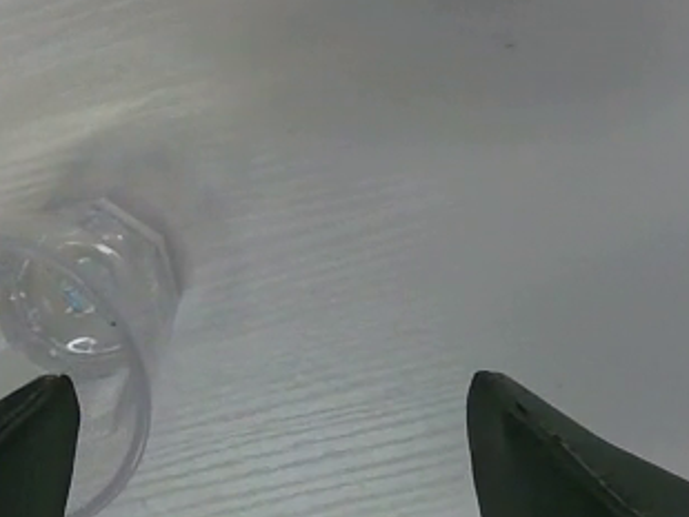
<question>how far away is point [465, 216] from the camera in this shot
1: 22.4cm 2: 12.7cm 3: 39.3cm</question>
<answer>1: 22.4cm</answer>
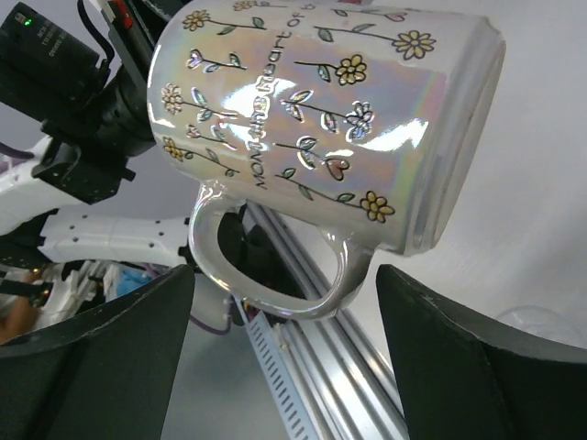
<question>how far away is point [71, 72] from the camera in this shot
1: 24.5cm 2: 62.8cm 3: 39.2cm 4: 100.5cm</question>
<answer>1: 24.5cm</answer>
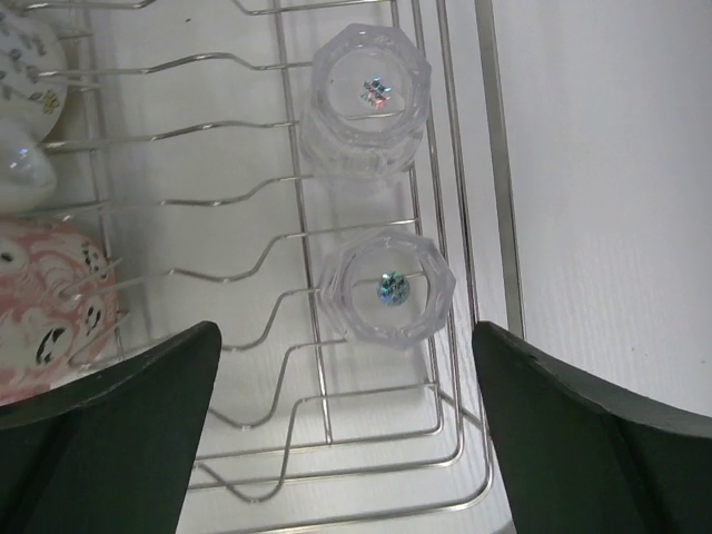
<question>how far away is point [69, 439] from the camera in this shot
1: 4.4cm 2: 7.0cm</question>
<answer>2: 7.0cm</answer>
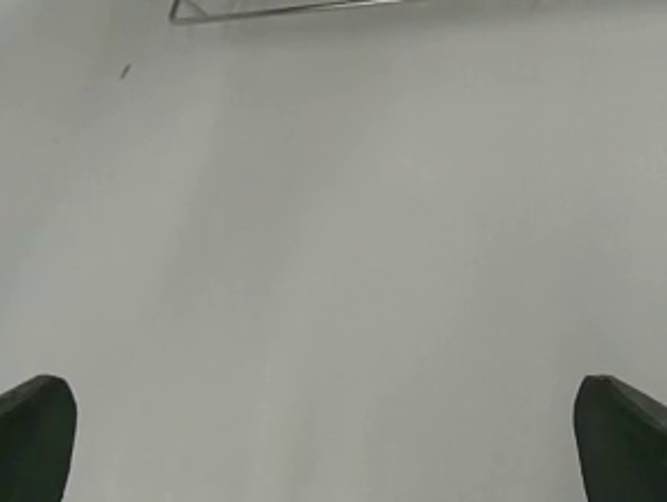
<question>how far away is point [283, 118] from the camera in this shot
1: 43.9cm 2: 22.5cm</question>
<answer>1: 43.9cm</answer>
